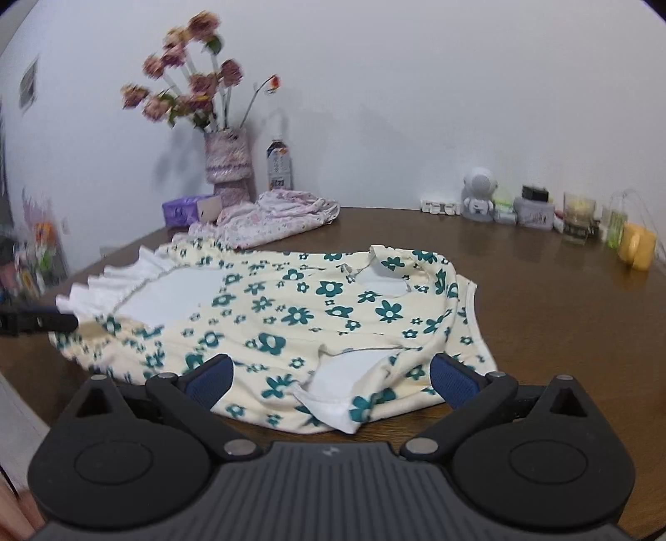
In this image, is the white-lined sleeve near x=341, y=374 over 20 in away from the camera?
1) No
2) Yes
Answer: 1
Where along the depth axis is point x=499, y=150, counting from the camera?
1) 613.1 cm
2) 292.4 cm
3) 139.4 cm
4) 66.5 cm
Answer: 4
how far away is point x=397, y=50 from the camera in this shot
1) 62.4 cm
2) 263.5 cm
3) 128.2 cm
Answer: 1
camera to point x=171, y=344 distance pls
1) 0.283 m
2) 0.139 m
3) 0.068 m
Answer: 1
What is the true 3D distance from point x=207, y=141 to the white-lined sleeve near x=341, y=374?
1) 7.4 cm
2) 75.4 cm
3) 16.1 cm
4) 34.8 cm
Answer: 2
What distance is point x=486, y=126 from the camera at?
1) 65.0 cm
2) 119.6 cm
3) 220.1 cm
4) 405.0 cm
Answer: 1
